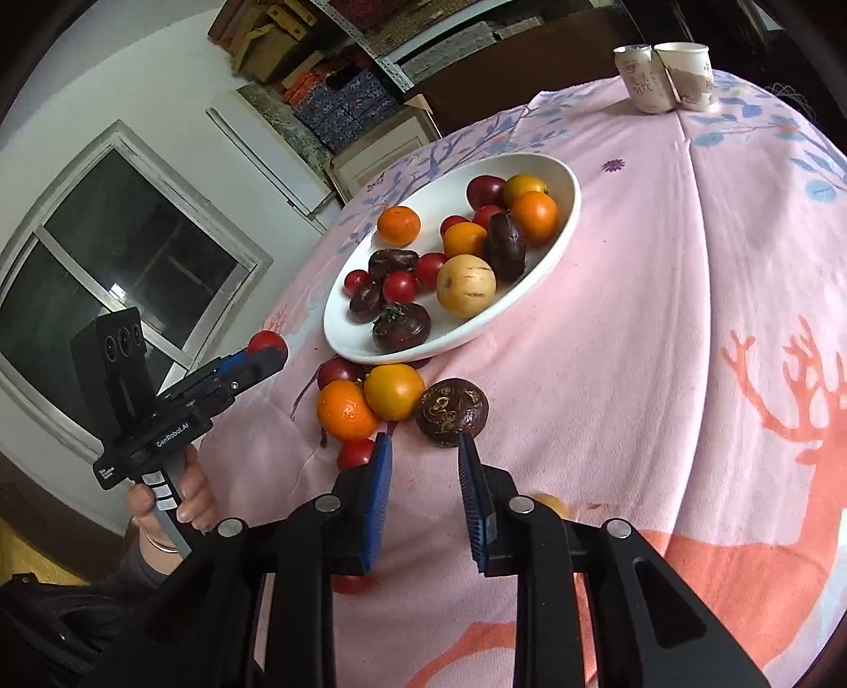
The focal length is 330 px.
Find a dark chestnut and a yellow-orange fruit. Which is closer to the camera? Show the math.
Dark chestnut: pixel (451, 412), depth ≈ 17.1 cm
Yellow-orange fruit: pixel (394, 391), depth ≈ 19.7 cm
Comparison: 17.1 < 19.7
Closer: dark chestnut
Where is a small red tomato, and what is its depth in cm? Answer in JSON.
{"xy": [356, 454], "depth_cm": 19.2}
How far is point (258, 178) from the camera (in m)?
1.21
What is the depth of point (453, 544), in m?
0.14
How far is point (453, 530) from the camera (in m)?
0.15
